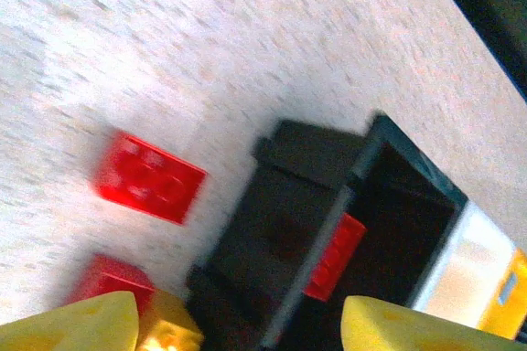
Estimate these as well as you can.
Operator: What's the forward offset of the red sloped plastic brick seen at [139, 177] from the fingertips along the tool axis (millimeters)?
Robot: around 84 mm
Operator: left/right + up/down from the gripper axis to the yellow brick seen at [170, 338]
(in millimeters)
Robot: left by 35 mm / down by 82 mm
Operator: How far does the hand have to reach forward to get level with the yellow brick seen at [170, 338] (millimeters)?
Robot: around 58 mm
Operator: I need to line up with the red sloped plastic brick seen at [139, 177]. How far sideways (millimeters)?
Robot: left by 48 mm
